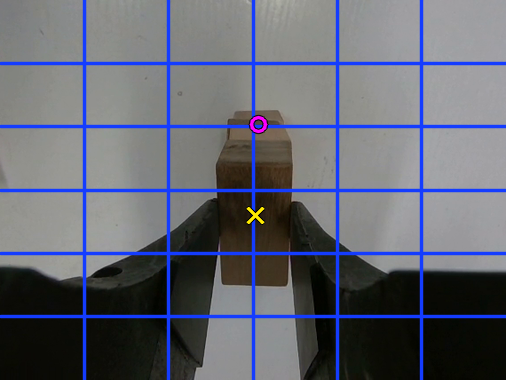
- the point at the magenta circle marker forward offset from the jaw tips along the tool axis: 60 mm
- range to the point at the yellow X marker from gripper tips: 8 mm
